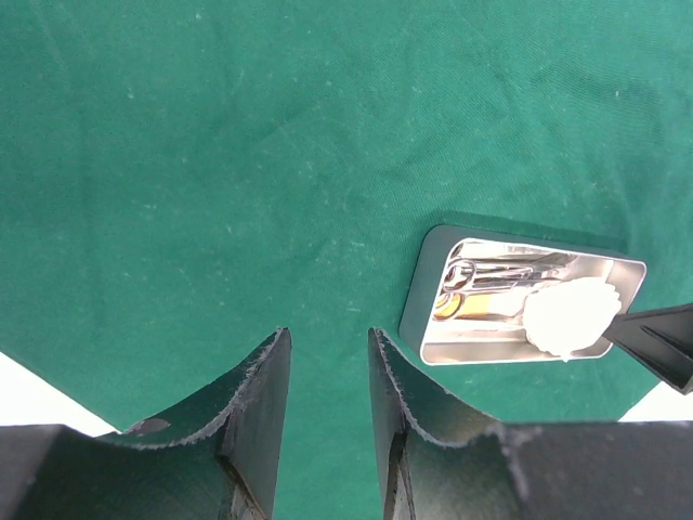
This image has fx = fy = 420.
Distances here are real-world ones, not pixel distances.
Query: How much is the distance from point (237, 191) to point (552, 41)? Tell me briefly.
Result: It comes to 20.9 cm.
Query: Would you say point (448, 284) sits under 60 cm away from the camera?
Result: yes
Query: farther from camera: point (237, 191) than point (527, 204)?
Result: no
Query: How far is point (365, 56) from where the picture was taken? Tell me briefly.
Result: Its depth is about 21.3 cm.
Query: Is point (115, 160) further away from the camera than point (552, 41)?
Result: no
